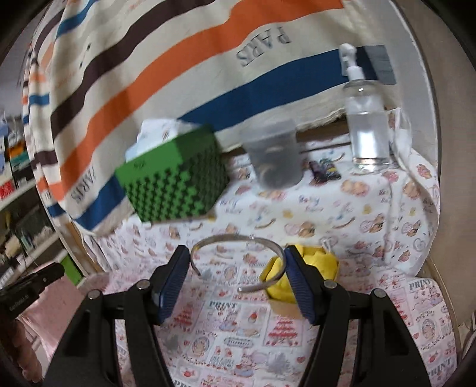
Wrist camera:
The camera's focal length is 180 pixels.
[request] More than 0.05 m wide: is that true of the frosted plastic cup? Return a boolean.
[reply] True
[request] In this picture, how far from the camera is the frosted plastic cup?
[reply] The range from the camera to the frosted plastic cup is 0.252 m.
[request] The soft printed cloth near [142, 74] is how far from the camera?
[reply] The soft printed cloth near [142, 74] sits 0.278 m from the camera.
